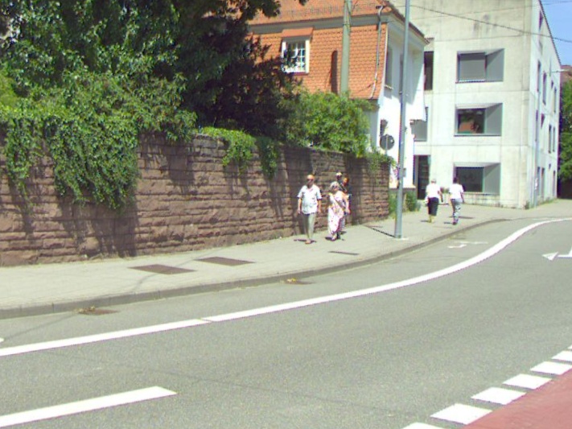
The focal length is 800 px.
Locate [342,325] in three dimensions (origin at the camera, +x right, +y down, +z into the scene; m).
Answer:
(0.59, 1.19, 9.33)

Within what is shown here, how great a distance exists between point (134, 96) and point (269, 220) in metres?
6.31

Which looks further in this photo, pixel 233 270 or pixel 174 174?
pixel 174 174

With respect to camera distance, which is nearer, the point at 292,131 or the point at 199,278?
the point at 199,278

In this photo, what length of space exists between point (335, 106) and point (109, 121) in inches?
538

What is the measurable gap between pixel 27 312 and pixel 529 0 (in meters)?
49.2

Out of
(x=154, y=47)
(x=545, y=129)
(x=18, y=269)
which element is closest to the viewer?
(x=18, y=269)

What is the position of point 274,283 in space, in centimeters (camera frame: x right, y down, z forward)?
(-22, 108, 1335)

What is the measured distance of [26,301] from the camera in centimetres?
959

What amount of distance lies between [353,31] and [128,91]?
19.6 meters

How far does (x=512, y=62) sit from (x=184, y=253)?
4211 cm

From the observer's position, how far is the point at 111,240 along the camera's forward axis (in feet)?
47.3

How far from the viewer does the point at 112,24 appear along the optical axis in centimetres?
1913

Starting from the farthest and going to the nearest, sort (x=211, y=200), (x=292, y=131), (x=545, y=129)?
(x=545, y=129) > (x=292, y=131) > (x=211, y=200)

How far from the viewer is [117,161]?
548 inches

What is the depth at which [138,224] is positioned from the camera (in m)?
15.1

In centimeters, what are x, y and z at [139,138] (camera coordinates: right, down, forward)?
(-273, -139, 1491)

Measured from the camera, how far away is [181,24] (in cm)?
1861

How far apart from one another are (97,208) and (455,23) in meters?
44.5

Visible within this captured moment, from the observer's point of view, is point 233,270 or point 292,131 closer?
point 233,270

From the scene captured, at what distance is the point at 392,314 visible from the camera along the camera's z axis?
10356 mm

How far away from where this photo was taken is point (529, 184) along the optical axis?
53.7 metres

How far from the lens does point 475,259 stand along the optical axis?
18.5 metres
